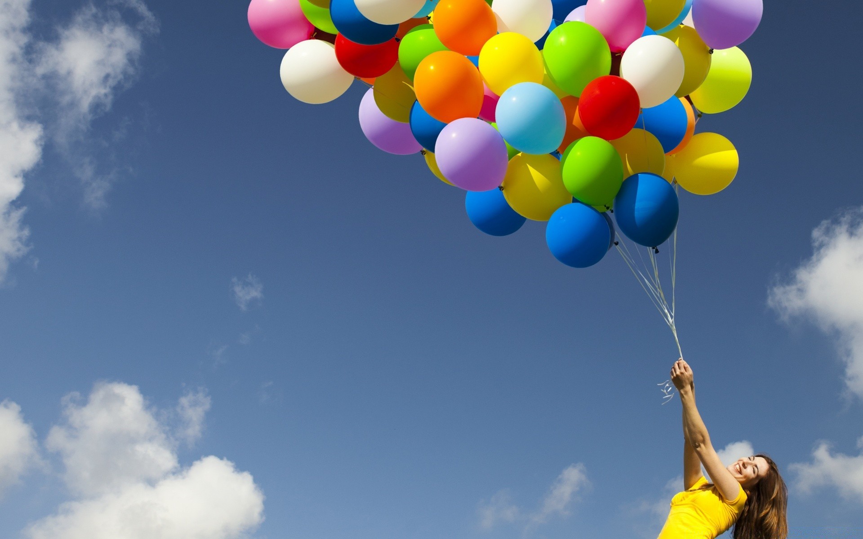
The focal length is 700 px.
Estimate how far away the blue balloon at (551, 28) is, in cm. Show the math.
Edge pixels: (557, 21), (537, 47)
Physical size: about 26.6 cm
Size in the image = sqrt((557 - 537)^2 + (47 - 21)^2) = 33 px
Depth = focal length * physical size / size in the image = 700 * 26.6 / 33 = 564.2 cm
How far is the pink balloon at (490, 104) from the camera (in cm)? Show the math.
Edge pixels: (483, 82), (494, 121)
Physical size: about 32.3 cm
Size in the image = sqrt((494 - 483)^2 + (121 - 82)^2) = 41 px
Depth = focal length * physical size / size in the image = 700 * 32.3 / 41 = 551.5 cm
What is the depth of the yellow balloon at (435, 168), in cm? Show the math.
Edge pixels: (421, 150), (454, 186)
Physical size: about 43.0 cm
Size in the image = sqrt((454 - 421)^2 + (186 - 150)^2) = 49 px
Depth = focal length * physical size / size in the image = 700 * 43.0 / 49 = 614.3 cm
